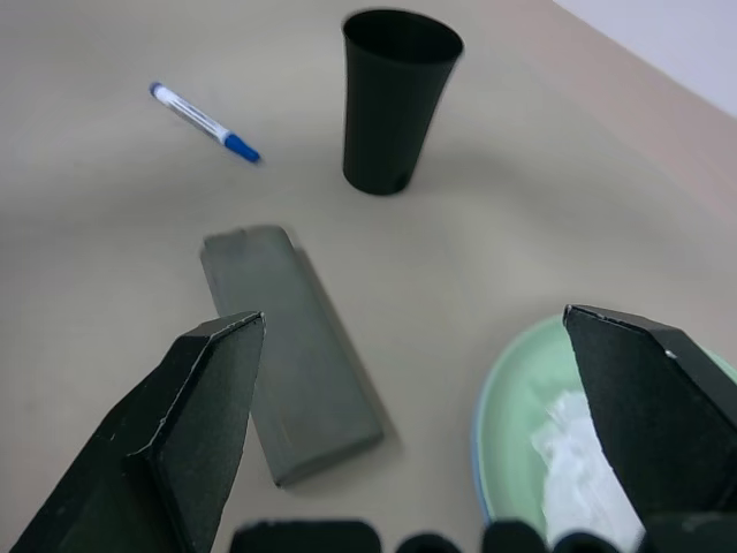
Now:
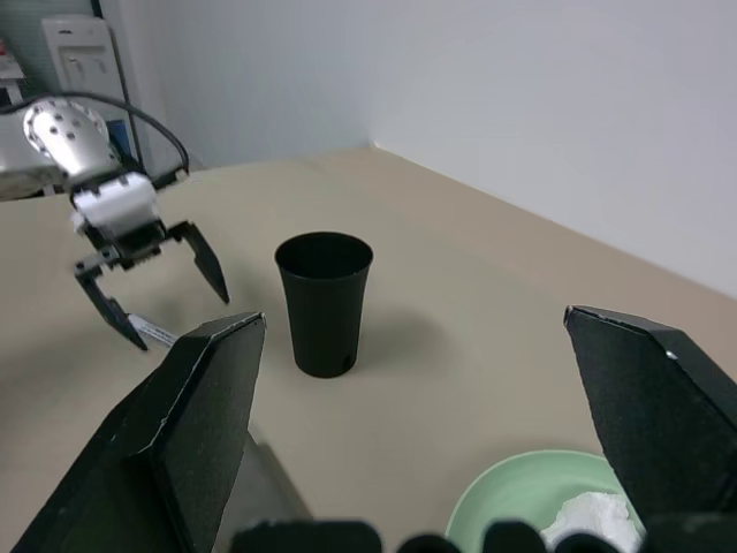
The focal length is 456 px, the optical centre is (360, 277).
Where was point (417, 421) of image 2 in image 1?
[468, 257]
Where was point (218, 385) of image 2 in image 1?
on the gripper
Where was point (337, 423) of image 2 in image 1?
[380, 242]
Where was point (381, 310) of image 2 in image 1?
[451, 133]
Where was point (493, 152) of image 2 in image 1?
out of view
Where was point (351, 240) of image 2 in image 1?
[438, 26]
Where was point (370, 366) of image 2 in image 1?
[425, 191]
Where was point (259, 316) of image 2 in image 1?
on the gripper
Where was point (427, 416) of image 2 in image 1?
[480, 255]
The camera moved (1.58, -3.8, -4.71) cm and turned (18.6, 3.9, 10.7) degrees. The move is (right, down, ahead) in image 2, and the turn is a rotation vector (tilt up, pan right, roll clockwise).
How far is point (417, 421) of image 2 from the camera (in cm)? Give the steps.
Match in image 1: (468, 257)
Lens distortion: small
With the camera's turn undone = (468, 257) rotated by (-18.6, -3.9, -10.7) degrees = (447, 389)
Parallax in y = 389 - 421 = -32 px
Pixels from centre = 389 - 277 = 112 px
Depth = (focal length · move down - pixels from centre · move ahead) / parallax = (456 · (-3.8) - 112 · (-4.71)) / (-32) = (-1732.8 - (-527.52)) / (-32) = -1205.28 / (-32) = 37.7 cm
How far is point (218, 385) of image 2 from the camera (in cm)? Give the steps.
Match in image 1: it moves with the camera, so can't triangulate
Depth ≈ 7.5 cm
